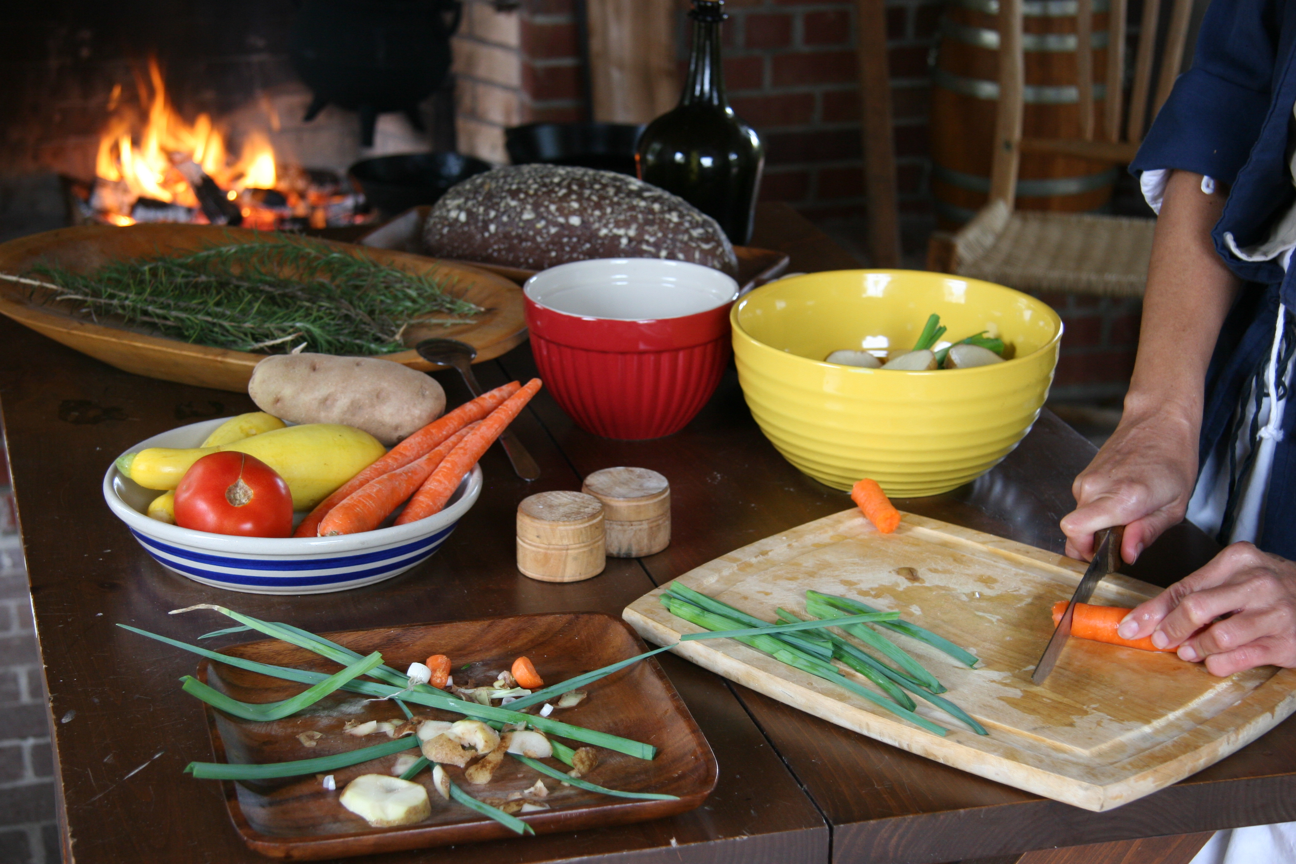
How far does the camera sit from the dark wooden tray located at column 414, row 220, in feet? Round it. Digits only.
5
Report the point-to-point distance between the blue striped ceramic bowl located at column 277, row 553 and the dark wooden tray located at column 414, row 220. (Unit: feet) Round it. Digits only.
2
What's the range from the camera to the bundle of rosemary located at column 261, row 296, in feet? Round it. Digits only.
5
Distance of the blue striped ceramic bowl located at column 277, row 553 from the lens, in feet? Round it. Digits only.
3
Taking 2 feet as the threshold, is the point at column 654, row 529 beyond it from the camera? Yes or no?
Yes.
